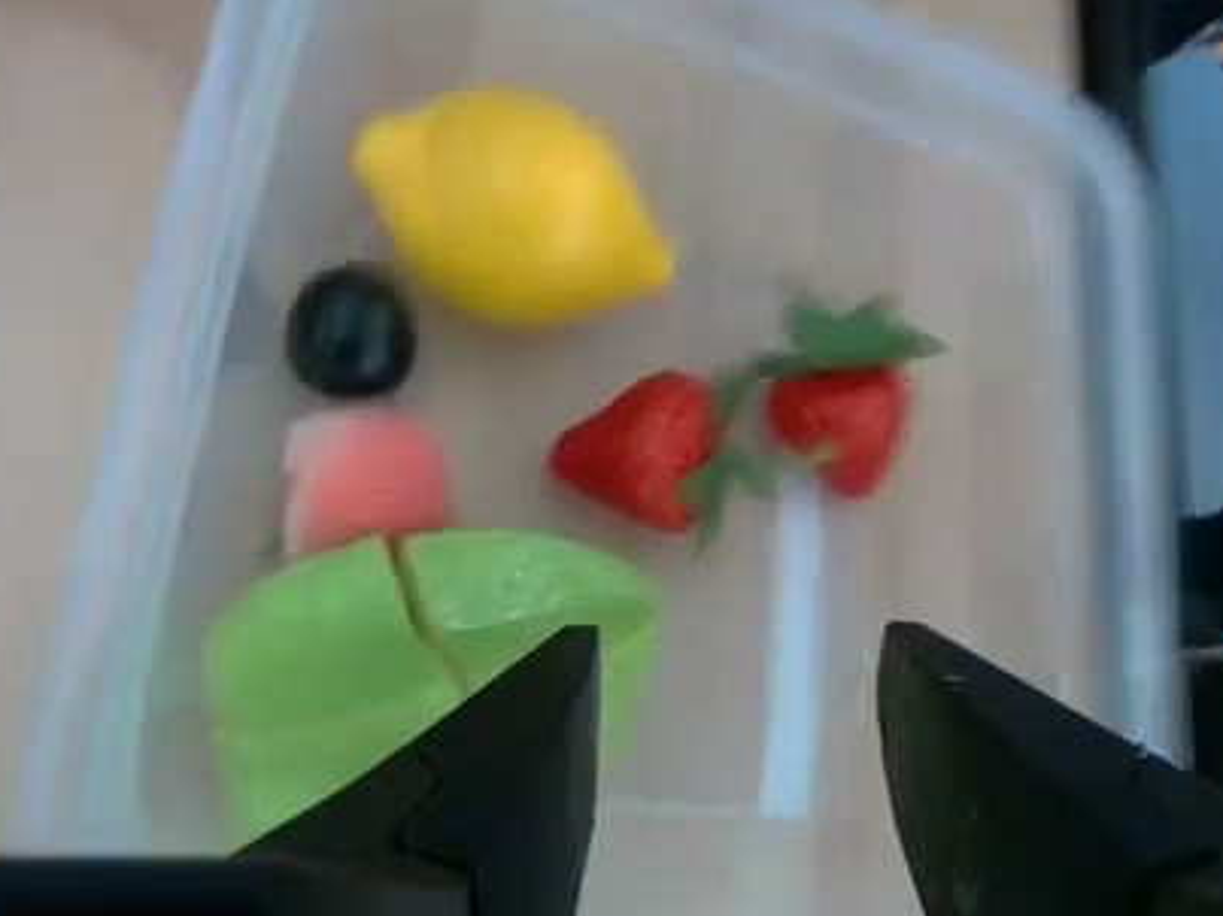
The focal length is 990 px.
> Can I get the width of the yellow lemon, in metres?
About 0.043 meters.
> Looking at this photo, what's the depth of the yellow lemon, in metres?
About 0.172 meters.
> Work out how far the red toy strawberry near (842, 395) is from the camera's viewpoint. (in metres)
About 0.222 meters.
